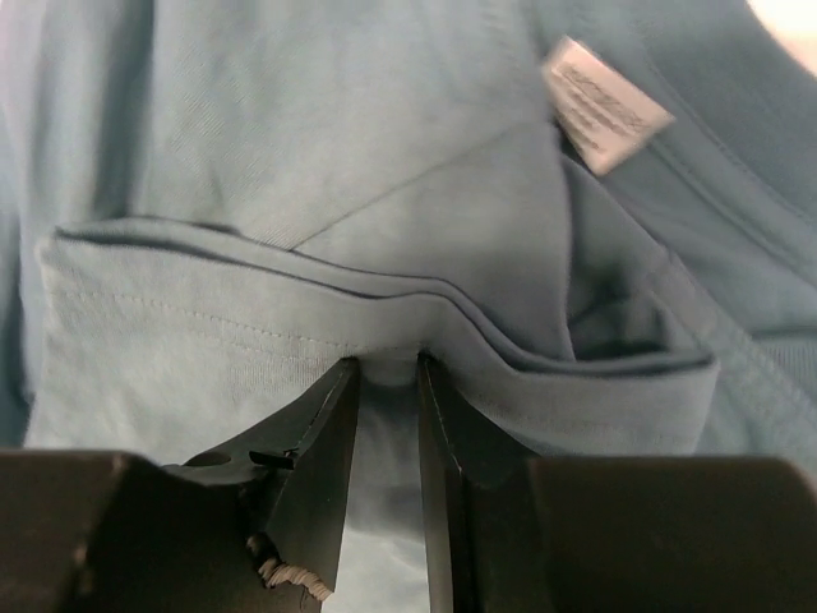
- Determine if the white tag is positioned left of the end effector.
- No
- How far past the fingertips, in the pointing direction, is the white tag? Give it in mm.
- 22 mm
